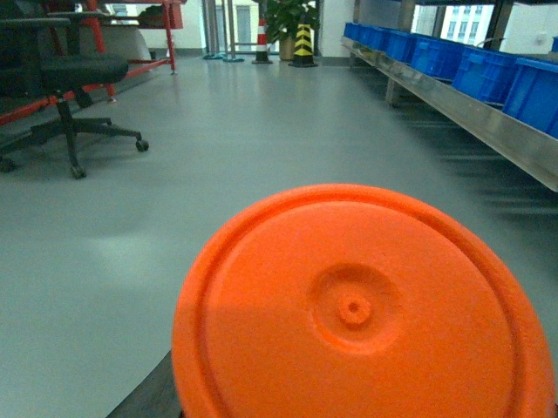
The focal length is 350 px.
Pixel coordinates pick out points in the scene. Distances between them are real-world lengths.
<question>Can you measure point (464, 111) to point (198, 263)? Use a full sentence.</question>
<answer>The distance separating point (464, 111) and point (198, 263) is roughly 55.8 inches.</answer>
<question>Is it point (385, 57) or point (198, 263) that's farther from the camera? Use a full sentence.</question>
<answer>As for point (385, 57) and point (198, 263), the farther away is point (385, 57).</answer>
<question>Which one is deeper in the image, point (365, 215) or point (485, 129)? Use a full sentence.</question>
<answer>Given point (485, 129) and point (365, 215), the farther one from the lens is point (485, 129).</answer>
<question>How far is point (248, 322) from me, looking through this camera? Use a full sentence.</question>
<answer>In camera coordinates, point (248, 322) has a depth of 2.9 inches.</answer>
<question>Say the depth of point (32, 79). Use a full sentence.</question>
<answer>Relative to the camera, point (32, 79) sits at a depth of 52.4 inches.</answer>
